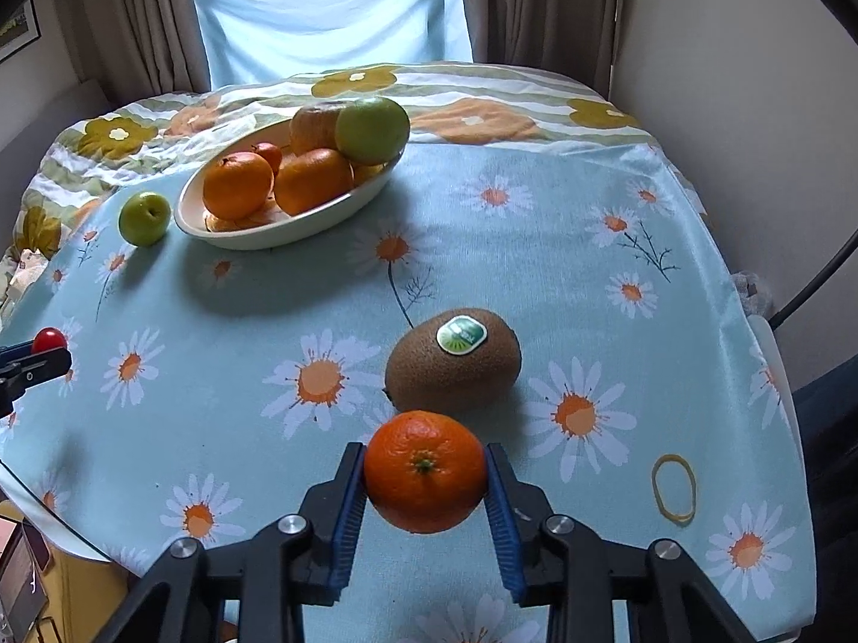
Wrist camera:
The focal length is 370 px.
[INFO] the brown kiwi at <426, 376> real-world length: 63 mm
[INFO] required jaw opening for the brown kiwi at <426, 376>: 44 mm
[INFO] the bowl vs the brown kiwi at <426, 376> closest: the brown kiwi
